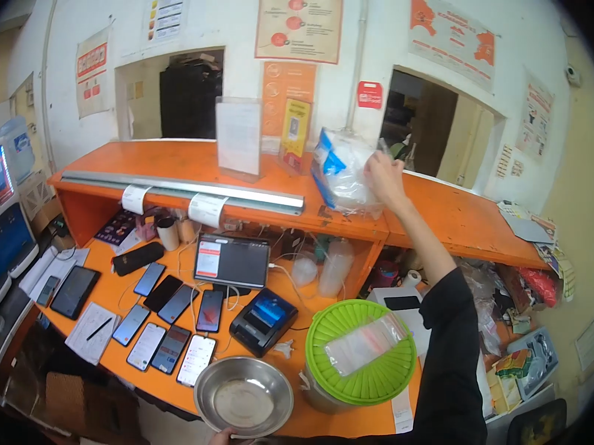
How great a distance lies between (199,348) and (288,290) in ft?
1.227

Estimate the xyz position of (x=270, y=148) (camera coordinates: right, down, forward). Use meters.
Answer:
(-0.087, -0.253, 0.747)

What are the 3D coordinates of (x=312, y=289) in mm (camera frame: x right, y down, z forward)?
(56, 243, 805)

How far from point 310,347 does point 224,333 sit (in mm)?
342

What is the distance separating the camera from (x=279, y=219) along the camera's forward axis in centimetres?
47.8

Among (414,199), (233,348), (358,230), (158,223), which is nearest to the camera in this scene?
(358,230)

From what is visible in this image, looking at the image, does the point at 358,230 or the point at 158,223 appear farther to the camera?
the point at 158,223

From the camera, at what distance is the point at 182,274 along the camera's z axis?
784 millimetres

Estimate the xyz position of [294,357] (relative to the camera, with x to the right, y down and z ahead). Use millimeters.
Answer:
(-3, 393, 582)

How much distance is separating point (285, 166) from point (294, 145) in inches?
2.99

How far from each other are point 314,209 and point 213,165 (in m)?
0.355

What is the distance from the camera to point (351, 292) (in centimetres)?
66.7

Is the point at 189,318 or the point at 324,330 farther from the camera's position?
the point at 189,318

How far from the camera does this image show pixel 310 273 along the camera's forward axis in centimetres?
82.3

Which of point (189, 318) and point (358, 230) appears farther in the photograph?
point (189, 318)

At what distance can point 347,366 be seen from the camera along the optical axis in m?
0.365

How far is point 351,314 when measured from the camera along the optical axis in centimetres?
47.8

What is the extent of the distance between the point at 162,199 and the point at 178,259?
1.431ft

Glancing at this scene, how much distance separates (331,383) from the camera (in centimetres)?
34.0

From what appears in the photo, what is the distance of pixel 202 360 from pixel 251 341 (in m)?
0.156

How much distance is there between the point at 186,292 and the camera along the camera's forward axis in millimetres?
725

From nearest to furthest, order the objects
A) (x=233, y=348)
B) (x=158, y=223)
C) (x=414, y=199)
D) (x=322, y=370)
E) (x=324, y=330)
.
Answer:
(x=322, y=370)
(x=324, y=330)
(x=233, y=348)
(x=414, y=199)
(x=158, y=223)

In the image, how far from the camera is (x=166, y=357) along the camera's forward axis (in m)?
0.497
